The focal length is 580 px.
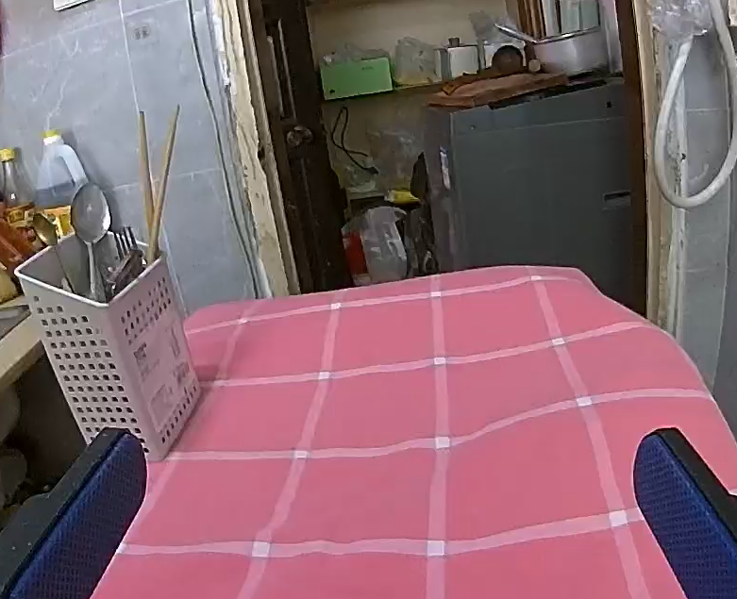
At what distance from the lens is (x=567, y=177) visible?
4.238ft

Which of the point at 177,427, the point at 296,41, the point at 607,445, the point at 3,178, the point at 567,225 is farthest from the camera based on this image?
the point at 296,41

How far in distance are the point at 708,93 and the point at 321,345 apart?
786 millimetres

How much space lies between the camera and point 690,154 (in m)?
0.875

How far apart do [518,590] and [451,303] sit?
1.113 ft

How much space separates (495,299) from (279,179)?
22.95 inches

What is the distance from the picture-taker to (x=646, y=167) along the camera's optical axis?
947mm

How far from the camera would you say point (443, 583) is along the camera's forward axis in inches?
10.88

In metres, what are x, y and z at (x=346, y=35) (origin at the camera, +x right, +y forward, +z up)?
(-0.090, 2.113, 1.035)

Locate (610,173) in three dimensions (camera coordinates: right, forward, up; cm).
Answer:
(58.2, 129.0, 30.0)

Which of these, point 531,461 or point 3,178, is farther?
point 3,178

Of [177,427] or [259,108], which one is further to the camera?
[259,108]

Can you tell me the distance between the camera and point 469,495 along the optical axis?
0.335 m

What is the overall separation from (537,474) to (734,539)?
10.86 inches

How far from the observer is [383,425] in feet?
1.418

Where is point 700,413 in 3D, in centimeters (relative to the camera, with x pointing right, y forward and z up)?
(22.8, 34.9, -8.2)

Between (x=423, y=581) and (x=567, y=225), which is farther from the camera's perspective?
(x=567, y=225)

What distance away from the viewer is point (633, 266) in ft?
3.625

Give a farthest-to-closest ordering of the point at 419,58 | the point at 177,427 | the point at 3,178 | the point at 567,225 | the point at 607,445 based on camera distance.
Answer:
the point at 419,58, the point at 567,225, the point at 3,178, the point at 177,427, the point at 607,445

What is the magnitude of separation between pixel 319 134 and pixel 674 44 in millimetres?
1162

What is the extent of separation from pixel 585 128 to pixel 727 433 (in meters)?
1.079

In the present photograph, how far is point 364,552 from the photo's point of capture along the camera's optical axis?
0.307 metres

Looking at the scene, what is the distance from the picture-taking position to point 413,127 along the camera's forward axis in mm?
2142
